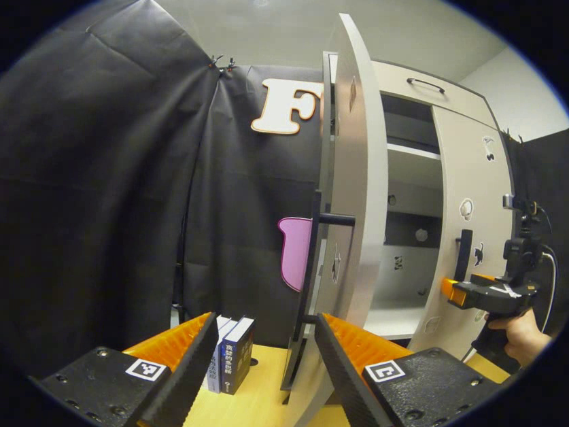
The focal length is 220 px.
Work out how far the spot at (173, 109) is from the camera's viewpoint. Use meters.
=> Around 0.530 meters.
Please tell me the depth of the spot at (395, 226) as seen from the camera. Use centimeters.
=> Depth: 64.0 centimeters.
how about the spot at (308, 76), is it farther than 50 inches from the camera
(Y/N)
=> N.
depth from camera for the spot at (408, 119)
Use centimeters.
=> The spot at (408, 119) sits about 50.8 centimeters away.
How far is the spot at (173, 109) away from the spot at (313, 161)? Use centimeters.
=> Around 50.9 centimeters, point to point.
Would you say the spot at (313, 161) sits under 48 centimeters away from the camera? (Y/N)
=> N.
